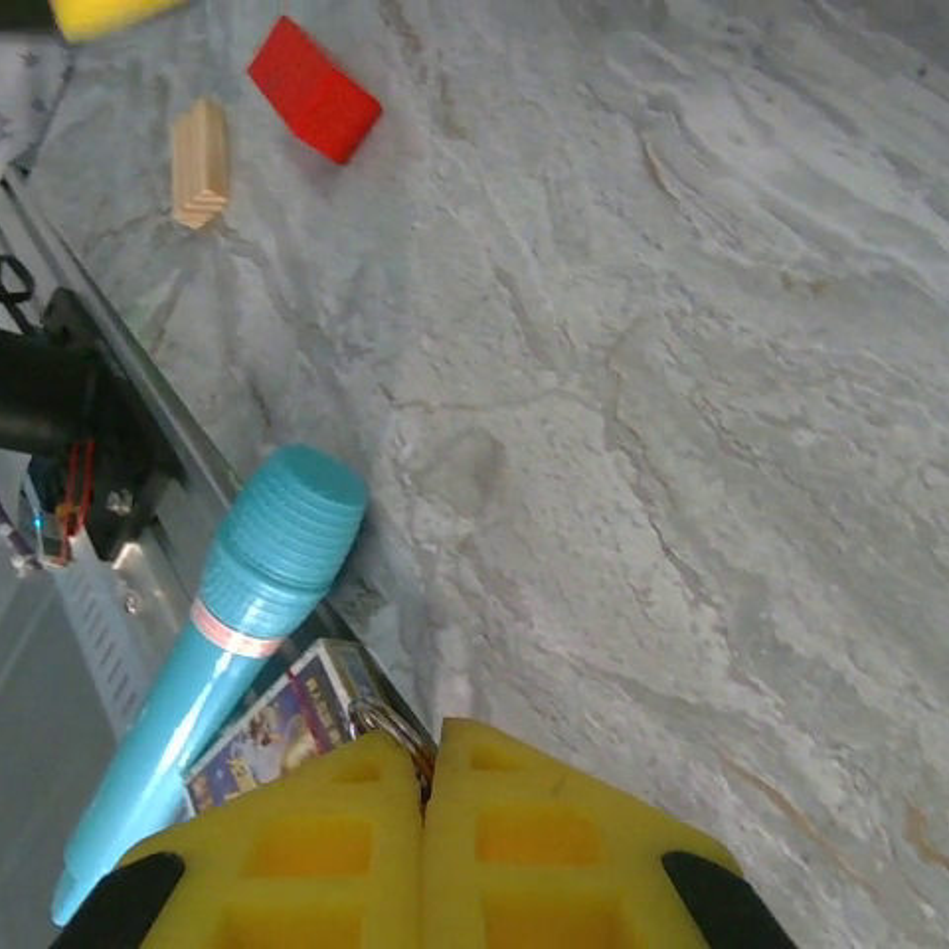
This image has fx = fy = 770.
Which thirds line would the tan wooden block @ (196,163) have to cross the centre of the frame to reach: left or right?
Right.
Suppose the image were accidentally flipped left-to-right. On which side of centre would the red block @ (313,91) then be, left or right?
Right.
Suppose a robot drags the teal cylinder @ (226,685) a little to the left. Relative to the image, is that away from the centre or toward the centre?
Away from the centre.
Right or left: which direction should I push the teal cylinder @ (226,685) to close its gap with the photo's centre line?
Right.
